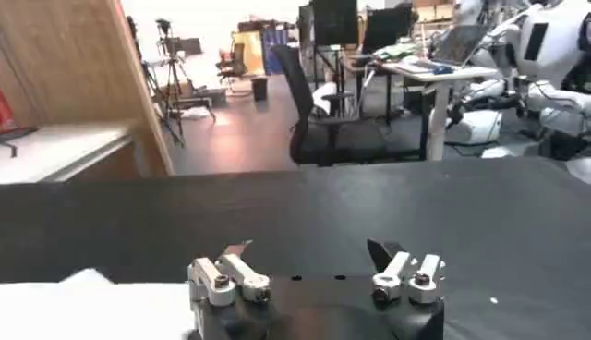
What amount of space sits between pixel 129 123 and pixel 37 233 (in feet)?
2.67

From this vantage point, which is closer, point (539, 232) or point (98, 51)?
point (539, 232)

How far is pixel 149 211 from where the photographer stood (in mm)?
537

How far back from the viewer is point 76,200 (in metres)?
0.61

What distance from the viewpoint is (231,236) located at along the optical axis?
1.455ft

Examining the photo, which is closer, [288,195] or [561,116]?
[288,195]

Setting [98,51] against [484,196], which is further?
[98,51]

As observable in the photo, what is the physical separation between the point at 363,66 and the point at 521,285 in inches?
82.12

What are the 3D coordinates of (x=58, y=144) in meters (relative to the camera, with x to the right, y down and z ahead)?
(-0.825, -0.101, 1.025)

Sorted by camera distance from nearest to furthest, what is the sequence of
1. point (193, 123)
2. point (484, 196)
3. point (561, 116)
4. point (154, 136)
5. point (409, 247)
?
point (409, 247), point (484, 196), point (154, 136), point (561, 116), point (193, 123)

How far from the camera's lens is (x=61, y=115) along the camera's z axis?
1364 mm

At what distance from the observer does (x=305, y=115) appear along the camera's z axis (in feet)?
5.33

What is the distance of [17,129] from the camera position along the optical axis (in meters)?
1.26

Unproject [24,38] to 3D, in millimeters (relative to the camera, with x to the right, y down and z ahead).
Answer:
(-1151, -570, 1255)

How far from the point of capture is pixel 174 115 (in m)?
4.30

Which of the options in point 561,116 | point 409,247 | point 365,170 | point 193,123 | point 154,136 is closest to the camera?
point 409,247

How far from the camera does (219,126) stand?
4.07 meters

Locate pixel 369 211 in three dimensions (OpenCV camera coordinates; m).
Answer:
(0.111, 0.057, 0.468)

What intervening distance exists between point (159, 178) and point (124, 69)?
34.60 inches

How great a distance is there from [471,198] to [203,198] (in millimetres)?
458

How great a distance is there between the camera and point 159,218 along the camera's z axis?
510 millimetres

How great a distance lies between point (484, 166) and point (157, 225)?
59.1 cm

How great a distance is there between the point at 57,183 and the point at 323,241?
669mm
